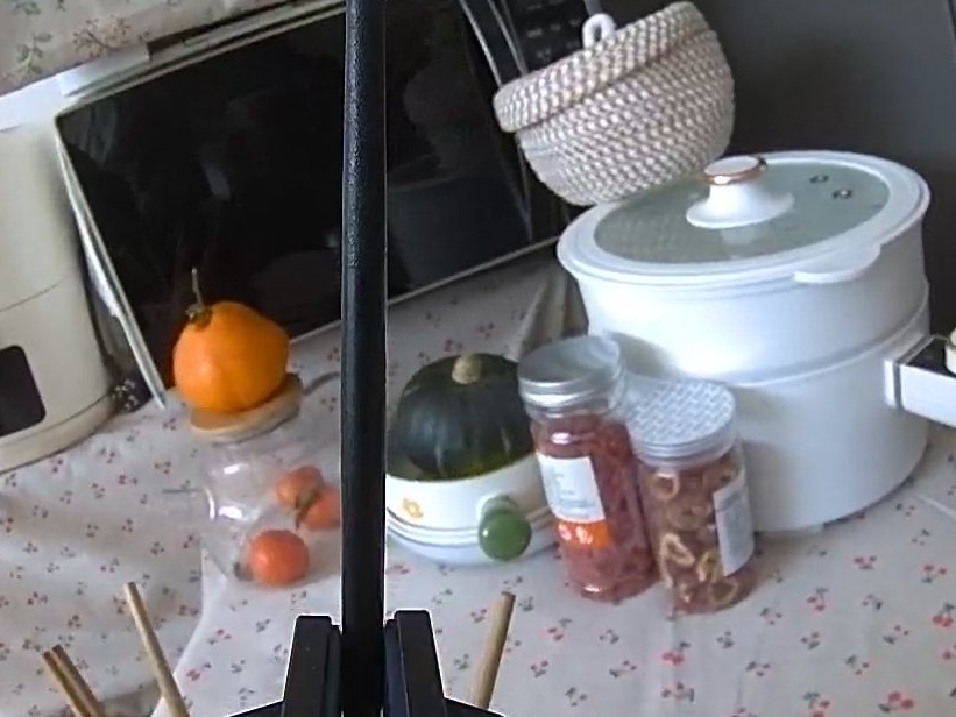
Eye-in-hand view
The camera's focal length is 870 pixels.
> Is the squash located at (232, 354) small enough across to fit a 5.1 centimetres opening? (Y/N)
N
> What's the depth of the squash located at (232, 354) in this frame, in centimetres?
57
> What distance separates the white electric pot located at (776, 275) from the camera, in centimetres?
39
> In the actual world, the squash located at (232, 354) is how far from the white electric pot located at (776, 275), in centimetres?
34
